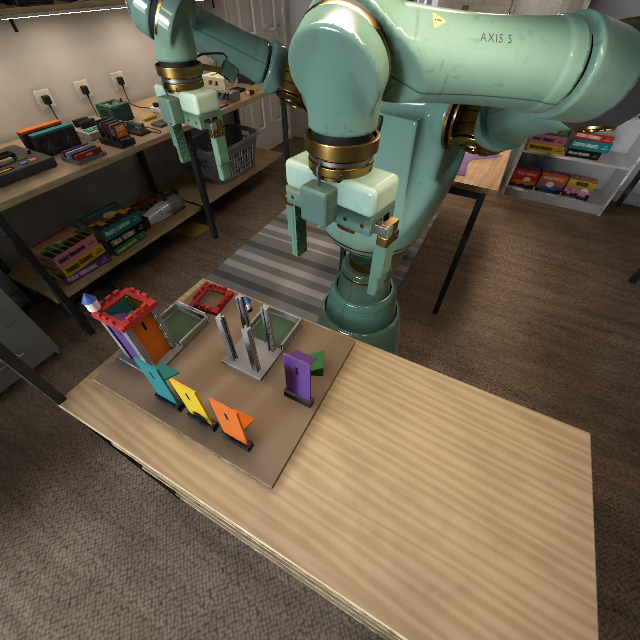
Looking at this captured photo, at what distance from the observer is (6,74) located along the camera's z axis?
1.584m

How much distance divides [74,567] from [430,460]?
1.347 meters

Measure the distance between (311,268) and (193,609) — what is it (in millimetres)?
1810

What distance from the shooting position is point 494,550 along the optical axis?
1.727ft

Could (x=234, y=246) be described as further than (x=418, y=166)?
Yes

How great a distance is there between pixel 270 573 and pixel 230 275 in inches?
65.27

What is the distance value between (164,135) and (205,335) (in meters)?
1.540

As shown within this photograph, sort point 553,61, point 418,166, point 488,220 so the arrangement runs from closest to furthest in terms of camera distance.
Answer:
point 553,61 → point 418,166 → point 488,220

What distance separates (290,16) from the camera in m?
3.163

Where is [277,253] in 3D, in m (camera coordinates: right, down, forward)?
(-0.313, -0.489, 2.361)

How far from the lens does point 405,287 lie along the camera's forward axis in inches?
84.03

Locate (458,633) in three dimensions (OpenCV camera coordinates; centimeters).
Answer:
(19.9, 45.0, 46.1)

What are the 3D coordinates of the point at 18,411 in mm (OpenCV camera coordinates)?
(-1436, 436, 1530)

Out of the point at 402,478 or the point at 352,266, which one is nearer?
the point at 402,478

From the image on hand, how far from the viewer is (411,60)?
0.241 metres

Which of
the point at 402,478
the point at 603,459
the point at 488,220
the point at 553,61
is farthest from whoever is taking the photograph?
the point at 488,220

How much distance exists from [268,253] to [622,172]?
114.74 inches

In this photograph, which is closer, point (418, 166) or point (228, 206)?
point (418, 166)

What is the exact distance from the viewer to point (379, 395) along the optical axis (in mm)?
713

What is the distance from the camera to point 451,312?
6.513 feet

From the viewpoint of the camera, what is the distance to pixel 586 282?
7.160ft

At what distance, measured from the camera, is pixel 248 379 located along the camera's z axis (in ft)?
2.374

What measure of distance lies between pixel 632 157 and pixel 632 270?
98.3 centimetres
